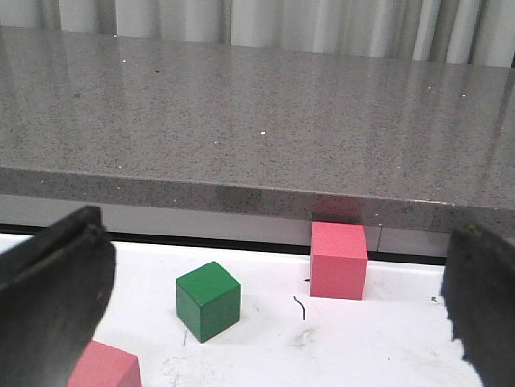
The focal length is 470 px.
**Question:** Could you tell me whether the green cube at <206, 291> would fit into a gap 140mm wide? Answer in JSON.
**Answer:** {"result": true}

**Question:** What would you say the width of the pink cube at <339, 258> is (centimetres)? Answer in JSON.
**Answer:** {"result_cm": 6.0}

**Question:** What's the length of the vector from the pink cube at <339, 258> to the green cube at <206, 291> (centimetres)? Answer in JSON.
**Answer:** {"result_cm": 14.3}

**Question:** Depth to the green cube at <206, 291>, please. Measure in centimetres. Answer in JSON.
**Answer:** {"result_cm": 46.3}

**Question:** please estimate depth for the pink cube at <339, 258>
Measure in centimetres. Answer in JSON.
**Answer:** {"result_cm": 50.7}

